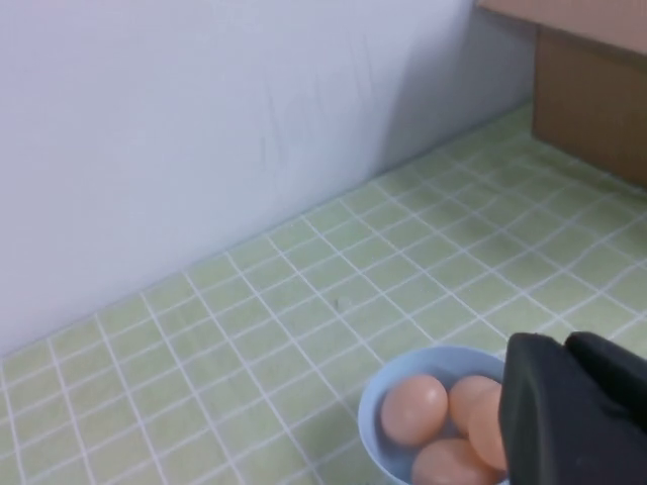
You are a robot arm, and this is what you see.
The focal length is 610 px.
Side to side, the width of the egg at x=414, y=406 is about 5.1 centimeters.
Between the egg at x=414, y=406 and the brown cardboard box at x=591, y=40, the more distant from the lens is the brown cardboard box.
